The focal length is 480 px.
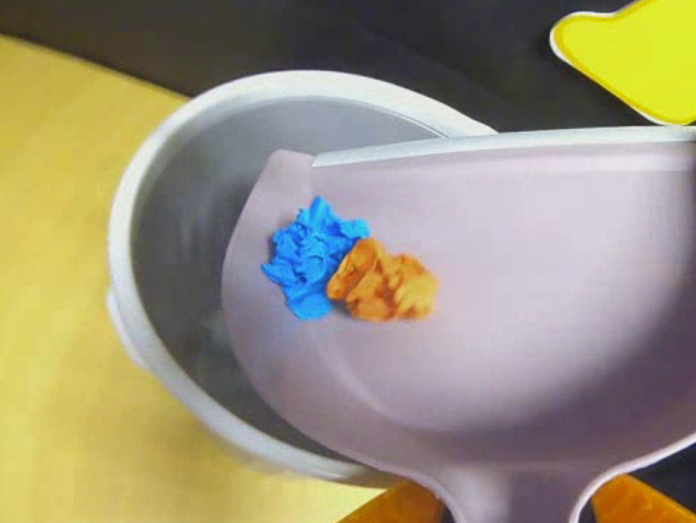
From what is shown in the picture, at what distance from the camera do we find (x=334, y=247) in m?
0.188

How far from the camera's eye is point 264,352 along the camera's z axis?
0.162 metres

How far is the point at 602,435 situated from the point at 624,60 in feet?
0.960

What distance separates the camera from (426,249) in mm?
179

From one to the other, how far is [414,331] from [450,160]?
0.079 metres

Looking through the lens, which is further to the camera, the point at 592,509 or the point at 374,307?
the point at 374,307

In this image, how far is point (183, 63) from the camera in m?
0.457

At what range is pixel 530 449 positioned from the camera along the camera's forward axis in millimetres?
129

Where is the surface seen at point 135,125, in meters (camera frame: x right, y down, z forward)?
(-0.258, -0.166, 0.471)

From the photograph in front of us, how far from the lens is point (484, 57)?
322 millimetres

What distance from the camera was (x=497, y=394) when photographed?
0.493 ft

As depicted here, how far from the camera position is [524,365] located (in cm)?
15.1

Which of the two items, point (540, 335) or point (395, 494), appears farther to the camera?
point (540, 335)

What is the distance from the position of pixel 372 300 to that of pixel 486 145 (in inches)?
3.27

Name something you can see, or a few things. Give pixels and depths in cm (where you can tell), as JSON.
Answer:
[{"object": "pale dustpan", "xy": [572, 312], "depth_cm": 15.0}, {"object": "open bin", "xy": [196, 194]}, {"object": "blue scrap", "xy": [308, 255], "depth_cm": 18.5}, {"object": "orange scrap", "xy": [382, 284], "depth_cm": 17.3}]

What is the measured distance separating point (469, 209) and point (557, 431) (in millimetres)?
100

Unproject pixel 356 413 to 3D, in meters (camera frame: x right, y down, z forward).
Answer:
(0.000, 0.060, 0.156)
